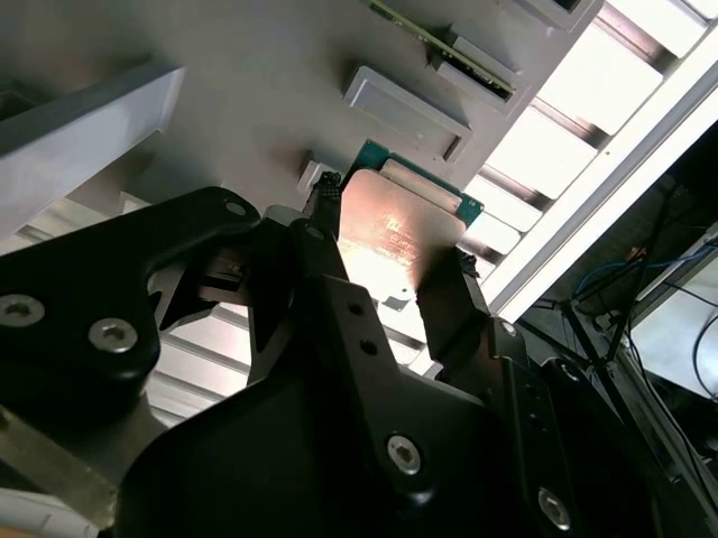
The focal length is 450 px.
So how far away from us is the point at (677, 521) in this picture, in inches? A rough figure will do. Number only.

3

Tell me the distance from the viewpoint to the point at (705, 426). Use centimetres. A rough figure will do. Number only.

154

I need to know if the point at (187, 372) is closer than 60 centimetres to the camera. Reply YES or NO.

YES

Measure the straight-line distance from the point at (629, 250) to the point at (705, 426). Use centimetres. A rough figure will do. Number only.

84

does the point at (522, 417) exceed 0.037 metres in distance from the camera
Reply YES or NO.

YES

